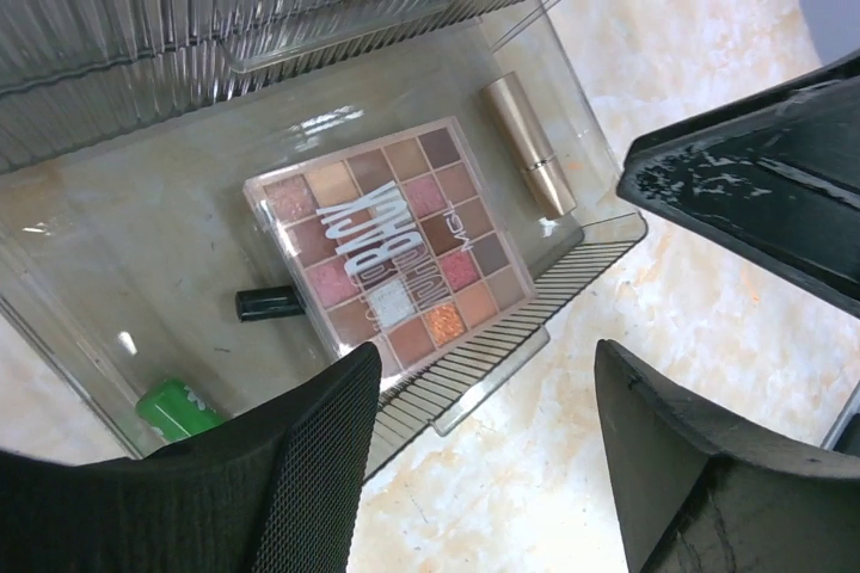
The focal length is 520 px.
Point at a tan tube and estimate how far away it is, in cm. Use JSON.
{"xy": [505, 96], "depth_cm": 26.5}
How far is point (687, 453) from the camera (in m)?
0.08
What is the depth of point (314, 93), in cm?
23.8
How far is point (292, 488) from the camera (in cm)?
8.2
